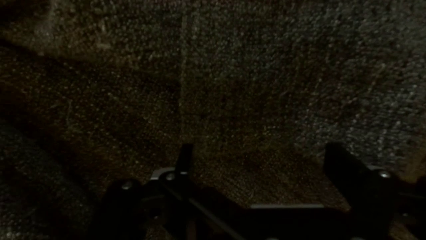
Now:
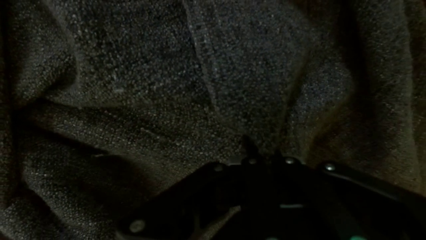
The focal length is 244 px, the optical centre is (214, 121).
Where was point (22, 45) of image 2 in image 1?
out of view
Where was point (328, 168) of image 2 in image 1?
on the gripper
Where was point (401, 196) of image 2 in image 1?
on the gripper
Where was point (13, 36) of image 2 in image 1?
out of view
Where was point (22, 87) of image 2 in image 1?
out of view
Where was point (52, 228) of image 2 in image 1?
out of view
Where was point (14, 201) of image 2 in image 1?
out of view
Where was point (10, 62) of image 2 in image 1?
out of view
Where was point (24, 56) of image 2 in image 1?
out of view
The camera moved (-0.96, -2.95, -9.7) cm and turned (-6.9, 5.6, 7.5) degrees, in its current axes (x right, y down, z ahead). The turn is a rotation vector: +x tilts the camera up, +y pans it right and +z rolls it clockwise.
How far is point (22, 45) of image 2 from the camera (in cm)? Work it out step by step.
In image 1: out of view, so can't triangulate
Estimated depth ≈ 19.1 cm
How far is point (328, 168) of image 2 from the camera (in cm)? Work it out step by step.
In image 1: it moves with the camera, so can't triangulate
Estimated depth ≈ 11.9 cm
